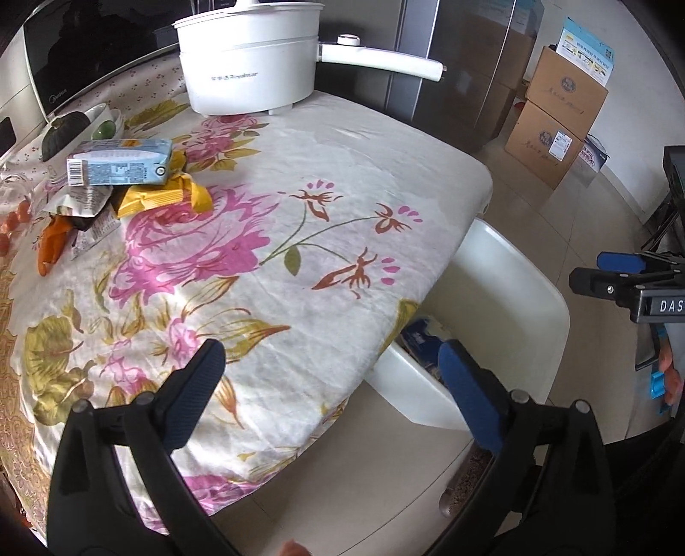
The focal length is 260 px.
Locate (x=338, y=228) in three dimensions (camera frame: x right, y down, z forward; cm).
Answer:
(0.6, -3.4, 21.7)

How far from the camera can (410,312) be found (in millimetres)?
185

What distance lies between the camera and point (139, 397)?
0.202ft

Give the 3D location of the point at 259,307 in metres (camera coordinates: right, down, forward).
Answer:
(-0.049, 0.026, 0.175)

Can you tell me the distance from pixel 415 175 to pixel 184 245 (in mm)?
243

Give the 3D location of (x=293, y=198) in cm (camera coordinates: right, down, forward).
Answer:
(-3.5, -6.6, 23.5)

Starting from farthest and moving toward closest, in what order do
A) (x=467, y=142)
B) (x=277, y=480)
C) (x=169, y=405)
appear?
1. (x=467, y=142)
2. (x=277, y=480)
3. (x=169, y=405)

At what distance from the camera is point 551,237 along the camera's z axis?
2.240 feet

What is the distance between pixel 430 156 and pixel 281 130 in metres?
0.195

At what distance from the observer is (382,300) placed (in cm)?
18.2

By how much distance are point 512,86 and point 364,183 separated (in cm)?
102.3

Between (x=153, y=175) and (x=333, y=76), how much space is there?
0.504 m

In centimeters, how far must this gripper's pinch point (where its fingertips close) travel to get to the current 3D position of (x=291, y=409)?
5.5

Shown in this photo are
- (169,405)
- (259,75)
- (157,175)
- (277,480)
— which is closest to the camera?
(169,405)

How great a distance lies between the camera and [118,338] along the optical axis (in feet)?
0.508

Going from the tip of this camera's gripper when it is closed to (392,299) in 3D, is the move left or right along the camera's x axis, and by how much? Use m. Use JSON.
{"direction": "right", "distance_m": 0.043}

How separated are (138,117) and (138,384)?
0.494m

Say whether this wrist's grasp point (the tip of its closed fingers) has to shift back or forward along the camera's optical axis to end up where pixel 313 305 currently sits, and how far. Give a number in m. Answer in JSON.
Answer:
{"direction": "forward", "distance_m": 0.047}

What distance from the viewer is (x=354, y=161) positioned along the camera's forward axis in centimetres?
27.5

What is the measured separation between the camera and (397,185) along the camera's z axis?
0.836 ft

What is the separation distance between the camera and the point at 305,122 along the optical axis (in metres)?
0.324

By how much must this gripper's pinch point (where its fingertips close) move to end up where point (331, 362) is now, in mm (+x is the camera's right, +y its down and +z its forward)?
(1, 23, 27)

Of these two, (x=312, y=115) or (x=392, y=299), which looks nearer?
(x=392, y=299)

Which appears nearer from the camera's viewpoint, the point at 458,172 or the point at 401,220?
the point at 401,220

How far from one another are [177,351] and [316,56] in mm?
419

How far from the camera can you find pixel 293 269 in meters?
0.193

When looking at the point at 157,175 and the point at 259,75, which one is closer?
the point at 157,175
